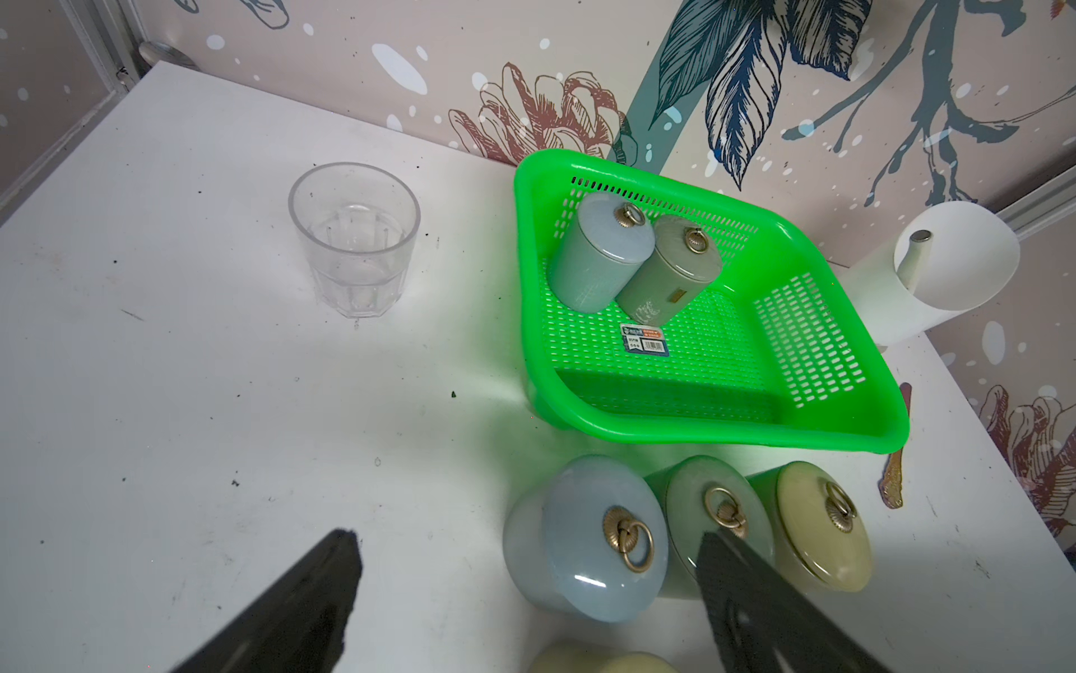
Prompt: Is the pale blue-grey tea canister near <607, 246> small enough across to fit between gripper fingers set to 9 centimeters?
Response: yes

Prompt: To get to the pale blue-grey tea canister near <607, 246>, must the green basket near <771, 372> move right or left in the picture?
Response: left

Prompt: Considering only the vertical axis of the image, is the sage-green canister near <681, 267> down or up from the green basket near <771, 372>?
Response: up

Prompt: With the pale blue-grey tea canister near <607, 246> as the fixed target, is the green basket near <771, 372> moved down or up in the image?
Response: up

